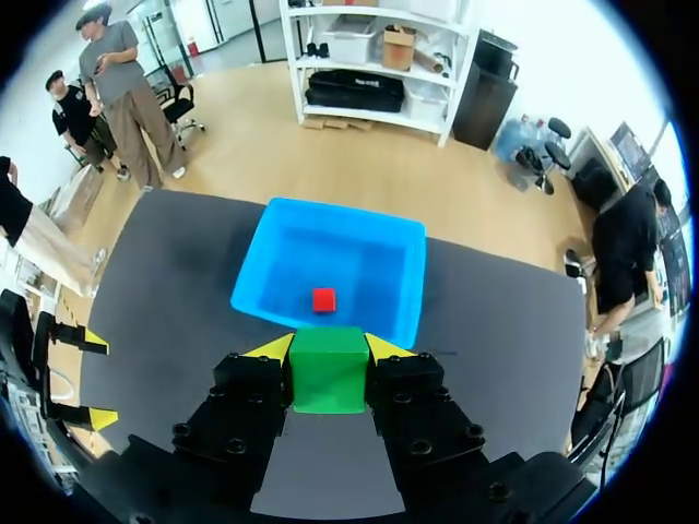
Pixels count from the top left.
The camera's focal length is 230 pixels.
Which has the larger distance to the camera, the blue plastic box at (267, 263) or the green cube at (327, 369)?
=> The blue plastic box
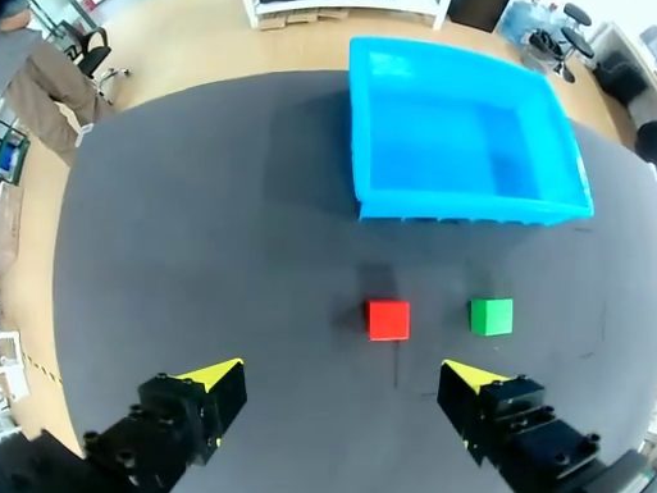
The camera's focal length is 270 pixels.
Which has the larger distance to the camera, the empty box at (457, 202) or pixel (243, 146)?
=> Pixel (243, 146)
